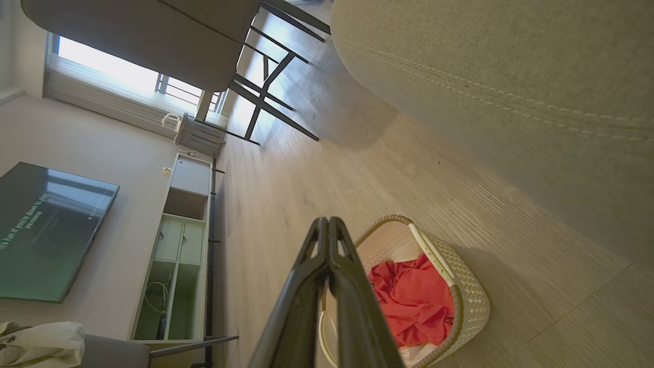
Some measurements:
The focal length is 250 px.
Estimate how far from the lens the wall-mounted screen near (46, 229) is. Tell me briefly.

Maybe 166 cm.

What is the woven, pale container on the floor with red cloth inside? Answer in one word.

Basket

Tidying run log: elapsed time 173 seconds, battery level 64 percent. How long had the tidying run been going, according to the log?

The tidying run had been going for 173 seconds.

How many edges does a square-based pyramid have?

Eight edges

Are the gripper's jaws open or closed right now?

The gripper's jaws are closed, with their tips together.

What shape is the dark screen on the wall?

Rectangular

